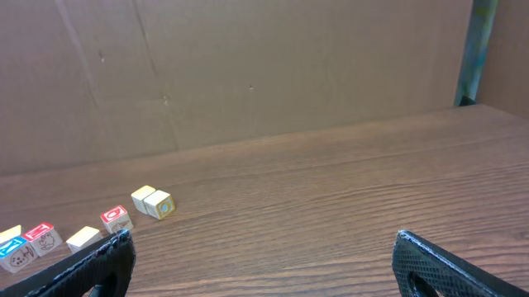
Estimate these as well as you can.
If you traced a finger across the picture starting from its right side, would it hit the white block at (45, 239) after the pale block at (159, 201)?
A) no B) yes
Answer: B
Shove the white block at (45, 239) away from the pale block at (159, 201): does it go right or left in this picture?
A) right B) left
Answer: B
